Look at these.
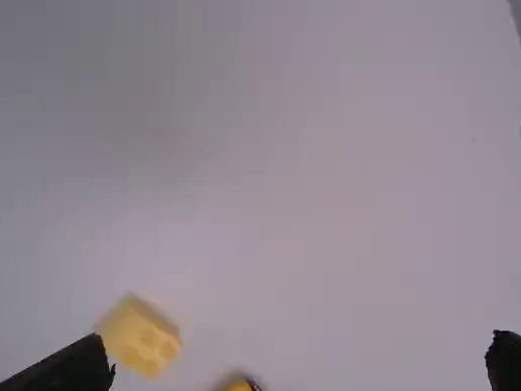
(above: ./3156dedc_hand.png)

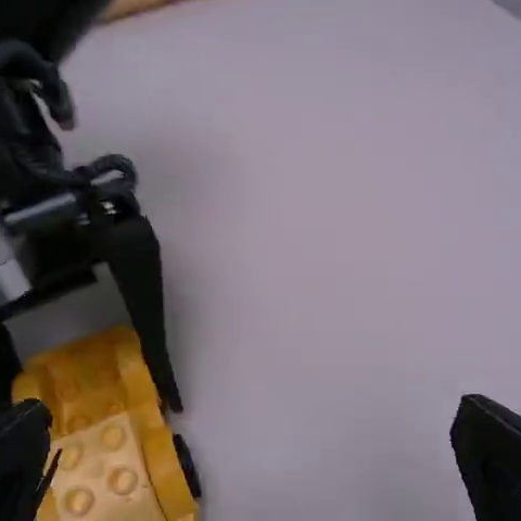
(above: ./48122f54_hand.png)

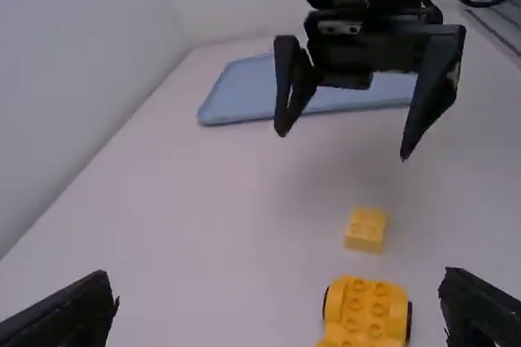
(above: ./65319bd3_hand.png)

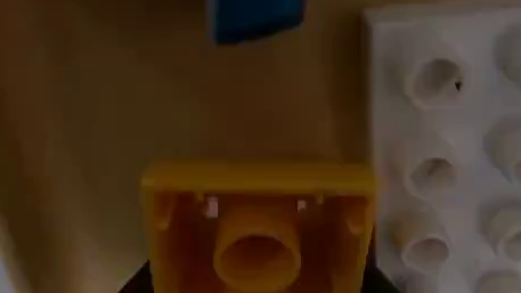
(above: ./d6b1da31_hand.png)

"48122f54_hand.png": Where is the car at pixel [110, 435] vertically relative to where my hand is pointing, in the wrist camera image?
Down by 5.8 cm
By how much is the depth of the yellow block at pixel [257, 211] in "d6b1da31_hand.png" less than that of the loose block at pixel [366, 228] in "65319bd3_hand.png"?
24.3 cm
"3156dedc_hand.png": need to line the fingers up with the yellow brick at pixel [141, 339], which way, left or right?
Left
